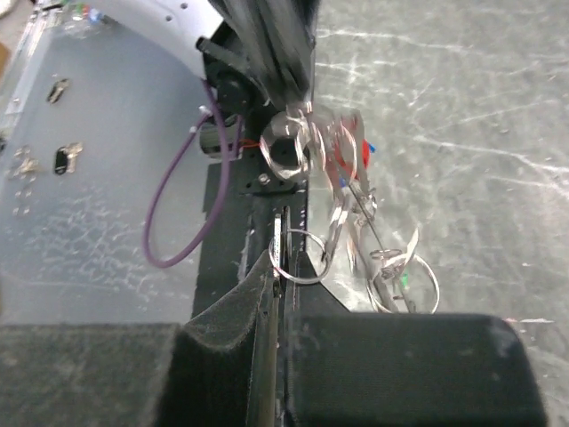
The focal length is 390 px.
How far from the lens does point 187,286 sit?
1.407 ft

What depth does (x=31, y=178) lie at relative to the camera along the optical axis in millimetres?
584

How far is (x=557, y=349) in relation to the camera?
303 millimetres

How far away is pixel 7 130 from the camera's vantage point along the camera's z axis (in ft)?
2.137

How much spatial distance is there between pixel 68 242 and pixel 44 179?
128mm

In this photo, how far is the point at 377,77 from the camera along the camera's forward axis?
467mm

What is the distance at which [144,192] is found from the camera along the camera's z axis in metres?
0.502

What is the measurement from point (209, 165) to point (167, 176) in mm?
58

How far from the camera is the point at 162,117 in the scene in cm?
54.8

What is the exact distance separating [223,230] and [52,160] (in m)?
0.327

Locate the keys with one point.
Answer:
(346, 178)

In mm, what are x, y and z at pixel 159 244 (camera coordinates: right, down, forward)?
(-147, 36, 463)

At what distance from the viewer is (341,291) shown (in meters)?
0.378

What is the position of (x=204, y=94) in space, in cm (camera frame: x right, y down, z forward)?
(-11.1, -16.5, 54.1)

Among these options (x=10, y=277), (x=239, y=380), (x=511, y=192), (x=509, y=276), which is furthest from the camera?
(x=10, y=277)

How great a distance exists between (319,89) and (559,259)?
0.323 metres

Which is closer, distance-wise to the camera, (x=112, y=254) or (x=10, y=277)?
(x=112, y=254)

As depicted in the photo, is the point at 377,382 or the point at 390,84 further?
the point at 390,84
